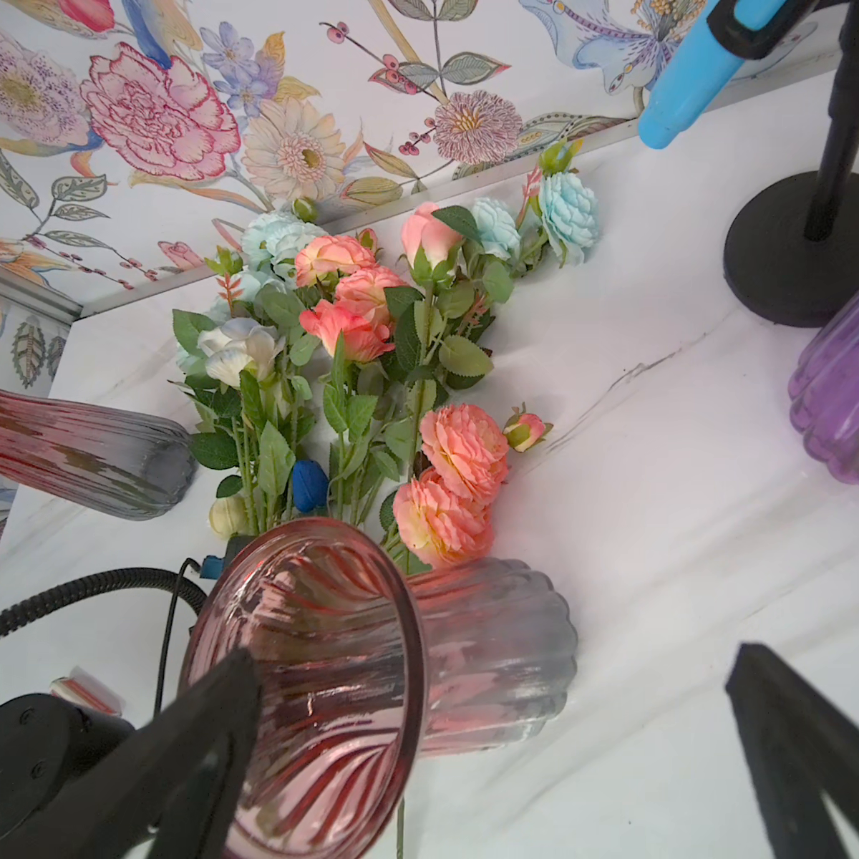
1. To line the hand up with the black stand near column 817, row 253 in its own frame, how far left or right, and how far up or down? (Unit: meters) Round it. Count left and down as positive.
(-0.22, -0.03)
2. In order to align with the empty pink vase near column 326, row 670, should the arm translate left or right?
left
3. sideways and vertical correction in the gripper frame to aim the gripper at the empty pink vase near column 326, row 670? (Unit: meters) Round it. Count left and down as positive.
(0.07, 0.08)
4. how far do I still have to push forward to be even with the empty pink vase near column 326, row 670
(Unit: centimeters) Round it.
6
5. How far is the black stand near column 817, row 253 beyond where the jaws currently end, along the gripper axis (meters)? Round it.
0.28
